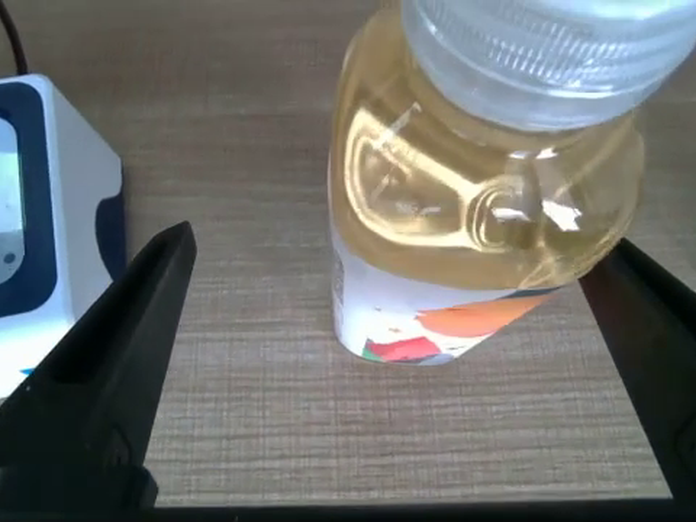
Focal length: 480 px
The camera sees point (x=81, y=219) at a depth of 190 mm.
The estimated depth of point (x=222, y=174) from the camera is 254 mm.
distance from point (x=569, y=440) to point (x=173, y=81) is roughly 283 mm
